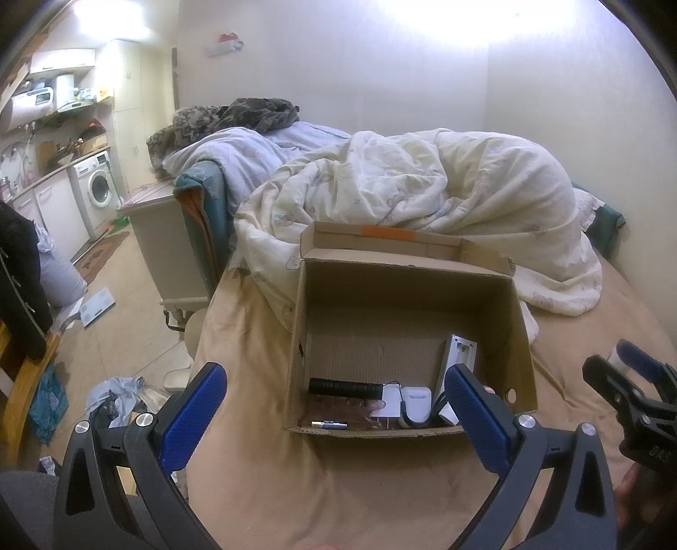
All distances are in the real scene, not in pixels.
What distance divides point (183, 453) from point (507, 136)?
0.766 metres

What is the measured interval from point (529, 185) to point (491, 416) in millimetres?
578

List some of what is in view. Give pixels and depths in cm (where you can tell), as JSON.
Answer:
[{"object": "battery", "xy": [328, 424]}, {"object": "nightstand", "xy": [165, 237], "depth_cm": 73.1}, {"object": "open cardboard box", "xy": [519, 327], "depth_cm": 27.5}, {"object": "washing machine", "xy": [97, 186]}, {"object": "black flashlight", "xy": [345, 387], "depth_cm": 29.0}, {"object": "rumpled cream duvet", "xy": [423, 182], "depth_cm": 50.4}]

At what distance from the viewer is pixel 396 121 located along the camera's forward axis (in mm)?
1462

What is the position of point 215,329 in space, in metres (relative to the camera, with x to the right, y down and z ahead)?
(-0.205, 0.071, 0.410)

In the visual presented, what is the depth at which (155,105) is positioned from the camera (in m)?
2.102

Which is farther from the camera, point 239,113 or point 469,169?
point 239,113

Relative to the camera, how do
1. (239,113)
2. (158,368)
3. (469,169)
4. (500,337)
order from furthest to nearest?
(158,368) > (239,113) > (469,169) > (500,337)

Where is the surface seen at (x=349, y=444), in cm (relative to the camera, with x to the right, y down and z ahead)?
(1.6, 18.7, 27.1)

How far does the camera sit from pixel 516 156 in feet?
1.416

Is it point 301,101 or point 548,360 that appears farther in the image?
point 301,101

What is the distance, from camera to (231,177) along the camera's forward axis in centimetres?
51.9

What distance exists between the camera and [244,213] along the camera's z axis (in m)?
0.489

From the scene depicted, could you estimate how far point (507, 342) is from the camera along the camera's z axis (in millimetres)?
297

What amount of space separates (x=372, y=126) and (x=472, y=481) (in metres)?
1.815

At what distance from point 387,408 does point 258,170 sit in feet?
1.852

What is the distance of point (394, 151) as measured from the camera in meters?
0.582

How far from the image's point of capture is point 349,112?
4.624ft
